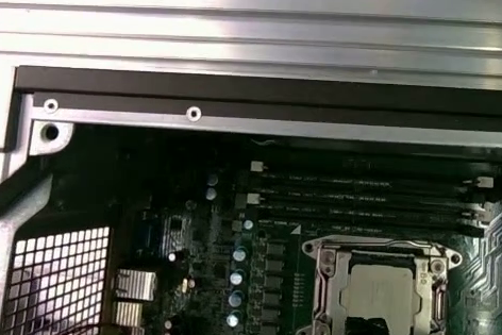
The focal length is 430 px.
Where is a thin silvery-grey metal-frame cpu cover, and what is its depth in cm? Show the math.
Location: (329, 299)
Opposite edges: (314, 295), (445, 298)
Size in the image = √((445 - 314)² + (298 - 295)²) = 131 px
Physical size ≈ 8.2 cm
Distance = focal length · physical size / size in the image = 430 · 8.2 / 131 = 26.9 cm
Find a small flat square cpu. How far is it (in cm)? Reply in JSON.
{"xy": [382, 289], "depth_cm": 26.3}
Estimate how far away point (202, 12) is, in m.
0.330
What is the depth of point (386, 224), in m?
0.274
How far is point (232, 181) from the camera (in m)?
0.283
